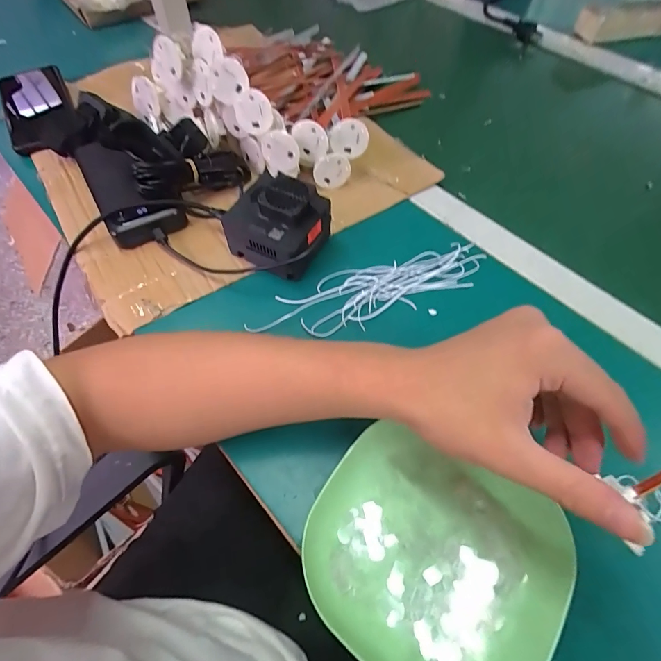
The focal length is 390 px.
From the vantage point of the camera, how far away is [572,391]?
7.39 inches

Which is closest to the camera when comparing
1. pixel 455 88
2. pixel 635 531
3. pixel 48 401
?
pixel 635 531

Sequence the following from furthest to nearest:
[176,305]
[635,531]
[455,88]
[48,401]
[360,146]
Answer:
1. [455,88]
2. [360,146]
3. [176,305]
4. [48,401]
5. [635,531]

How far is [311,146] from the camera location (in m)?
0.395

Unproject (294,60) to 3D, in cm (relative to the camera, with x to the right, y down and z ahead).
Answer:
(-5.0, -37.3, 54.3)

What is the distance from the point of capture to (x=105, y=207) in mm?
394

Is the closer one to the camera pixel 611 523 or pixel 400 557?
pixel 611 523

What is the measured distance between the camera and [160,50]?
15.33 inches

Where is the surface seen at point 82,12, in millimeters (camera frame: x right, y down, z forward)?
(-417, -534, 651)

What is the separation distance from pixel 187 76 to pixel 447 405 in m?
0.421

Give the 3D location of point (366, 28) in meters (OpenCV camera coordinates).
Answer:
(0.068, -0.582, 0.762)

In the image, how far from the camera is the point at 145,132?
38.0 centimetres

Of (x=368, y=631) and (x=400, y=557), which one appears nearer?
(x=368, y=631)

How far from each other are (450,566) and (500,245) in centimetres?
31.2

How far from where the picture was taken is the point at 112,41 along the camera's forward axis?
0.677m

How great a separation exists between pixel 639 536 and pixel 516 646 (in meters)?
0.105

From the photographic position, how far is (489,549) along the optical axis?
246 millimetres

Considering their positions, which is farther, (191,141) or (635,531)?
(191,141)

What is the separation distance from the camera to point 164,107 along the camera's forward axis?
18.38 inches

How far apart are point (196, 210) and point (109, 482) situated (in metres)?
0.306

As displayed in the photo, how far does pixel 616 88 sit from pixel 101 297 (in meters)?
0.794

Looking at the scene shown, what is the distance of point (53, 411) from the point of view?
22.6 cm

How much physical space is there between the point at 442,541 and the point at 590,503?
0.366ft
